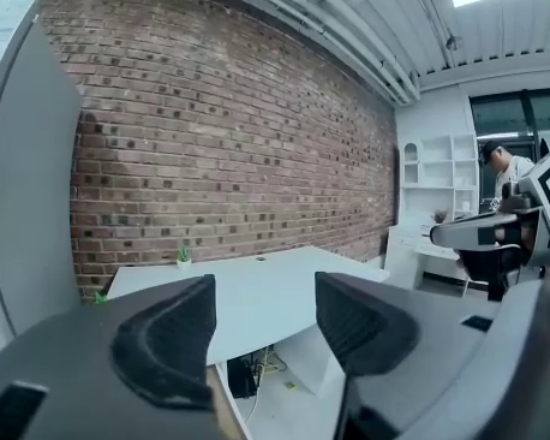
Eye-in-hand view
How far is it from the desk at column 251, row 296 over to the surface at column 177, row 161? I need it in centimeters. My estimate is 68.5 centimeters.
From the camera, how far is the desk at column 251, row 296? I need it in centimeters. 67.2 centimeters from the camera.
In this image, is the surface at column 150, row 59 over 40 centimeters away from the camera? yes
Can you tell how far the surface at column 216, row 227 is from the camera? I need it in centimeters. Estimated at 94.5 centimeters.
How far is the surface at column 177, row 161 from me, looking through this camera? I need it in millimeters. About 762 millimeters from the camera.
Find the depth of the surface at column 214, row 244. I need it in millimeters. Close to 952 millimeters.
